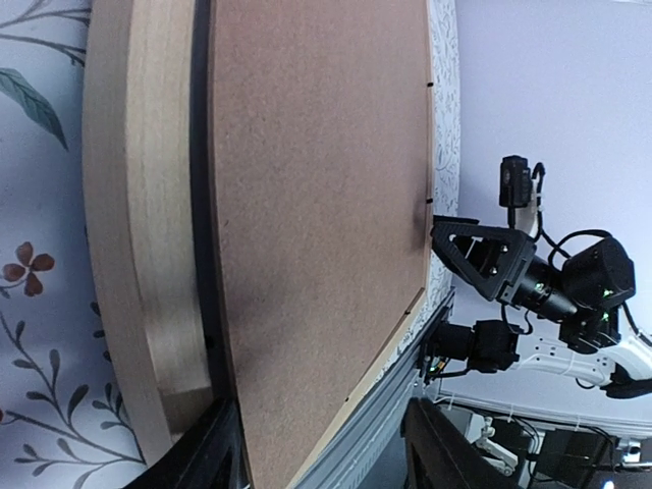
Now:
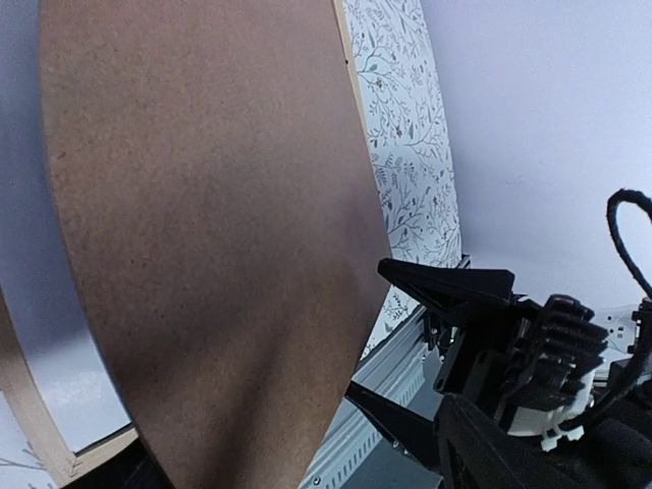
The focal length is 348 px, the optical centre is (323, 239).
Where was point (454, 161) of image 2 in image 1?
[460, 190]
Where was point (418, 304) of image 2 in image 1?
[419, 329]
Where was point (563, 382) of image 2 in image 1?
moved
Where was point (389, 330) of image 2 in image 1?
[399, 353]
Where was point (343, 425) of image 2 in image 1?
[353, 449]
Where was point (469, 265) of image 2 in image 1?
[453, 297]
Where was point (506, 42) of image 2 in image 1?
[531, 89]
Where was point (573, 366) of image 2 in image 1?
moved
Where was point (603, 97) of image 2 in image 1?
[610, 159]
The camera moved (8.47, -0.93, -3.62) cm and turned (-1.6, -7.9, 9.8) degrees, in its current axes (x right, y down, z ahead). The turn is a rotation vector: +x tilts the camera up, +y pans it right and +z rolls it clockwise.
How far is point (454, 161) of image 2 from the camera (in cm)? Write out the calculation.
In image 1: (460, 190)
Lens distortion: too large to triangulate
Depth by eye ≈ 70.9 cm
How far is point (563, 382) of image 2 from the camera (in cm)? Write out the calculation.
In image 1: it moved, so can't triangulate
Depth by eye ≈ 9.0 cm
